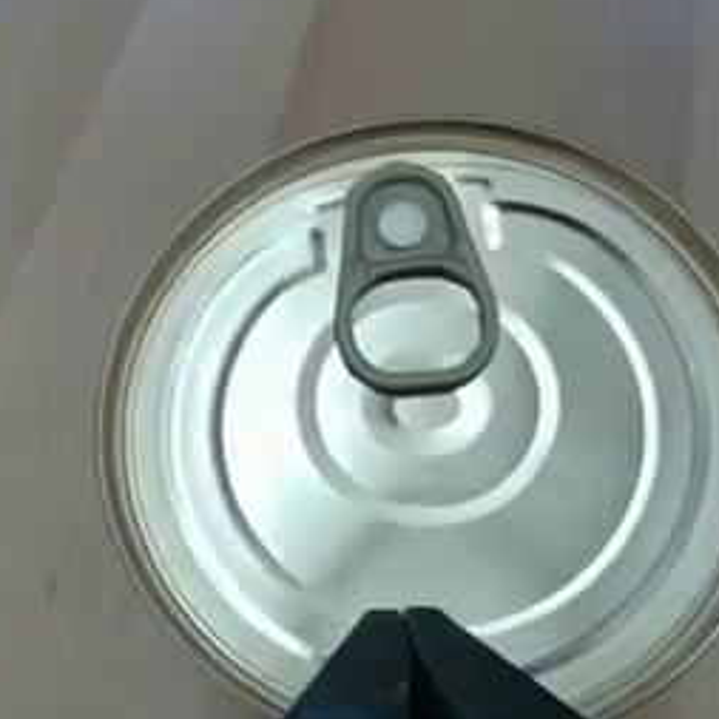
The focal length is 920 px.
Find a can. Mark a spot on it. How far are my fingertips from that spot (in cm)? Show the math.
Where the fingertips would meet: pixel (377, 659), depth ~ 11.0 cm
Can: pixel (444, 393), depth ~ 11.1 cm
Forward = object depth - fingertip depth = 11.1 - 11.0 = 0.1 cm
Right of the fingertips ~ 0.8 cm
Down from the fingertips ~ -3.2 cm
Distance = sqrt(forward**2 + right**2 + down**2) = sqrt(0.1**2 + 0.8**2 + (-3.2)**2) = 3.3 cm
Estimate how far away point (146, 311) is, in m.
0.114
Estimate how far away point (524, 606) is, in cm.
10.6
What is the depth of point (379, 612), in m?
0.105
